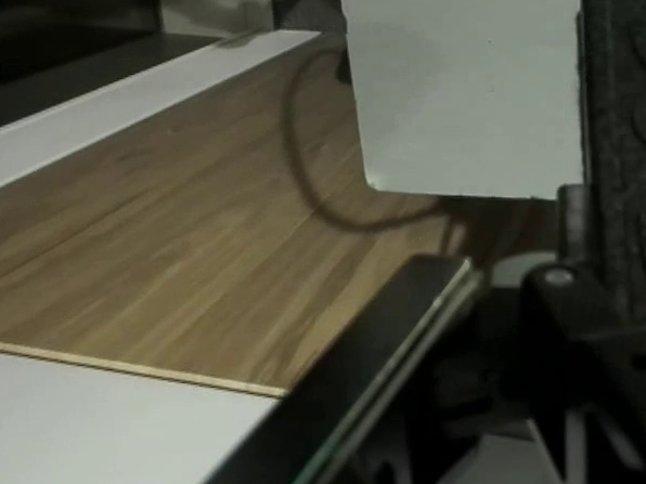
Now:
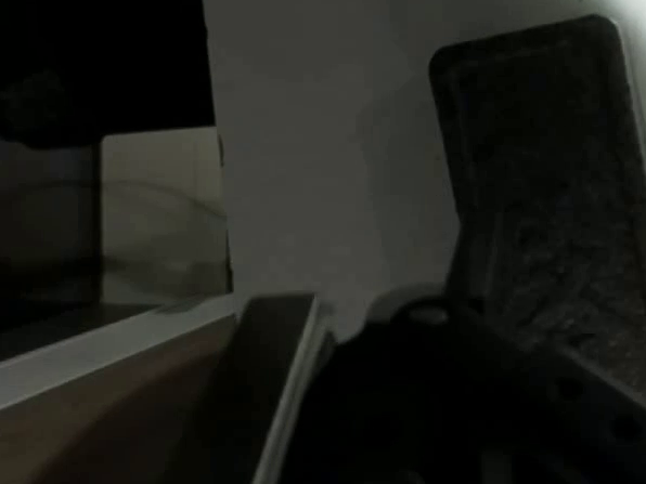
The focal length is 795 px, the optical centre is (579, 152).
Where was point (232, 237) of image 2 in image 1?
[356, 82]
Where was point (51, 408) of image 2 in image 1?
[158, 132]
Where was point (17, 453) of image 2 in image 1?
[146, 168]
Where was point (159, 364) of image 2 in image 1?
[233, 97]
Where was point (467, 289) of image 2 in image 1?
on the gripper
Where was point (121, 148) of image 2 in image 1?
out of view
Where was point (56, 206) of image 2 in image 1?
out of view
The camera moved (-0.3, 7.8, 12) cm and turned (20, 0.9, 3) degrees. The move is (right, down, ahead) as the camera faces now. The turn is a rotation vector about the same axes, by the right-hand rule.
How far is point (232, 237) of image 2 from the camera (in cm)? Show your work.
Same point in image 1: (356, 82)
Lens distortion: small
Corrected for the turn = (356, 82) rotated by (-20, -0.9, -3) degrees = (339, 378)
Disparity in y = 378 - 237 = 141 px
Pixels from centre = 378 - 152 = 226 px
Depth = (focal length * move down - pixels from centre * move ahead) / disparity = (795 * 7.8 - 226 * 12) / 141 = (6201 - 2712) / 141 = 3489 / 141 = 24.7 cm
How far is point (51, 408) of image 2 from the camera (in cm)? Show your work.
Same point in image 1: (158, 132)
Lens distortion: small
Corrected for the turn = (158, 132) rotated by (-20, -0.9, -3) degrees = (123, 445)
Disparity in x = 123 - 51 = 72 px
Pixels from centre = 123 - 579 = -456 px
Depth = (focal length * move right - pixels from centre * move ahead) / disparity = (795 * (-0.3) - (-456) * 12) / 72 = (-238.5 - (-5472)) / 72 = 5233.5 / 72 = 72.7 cm
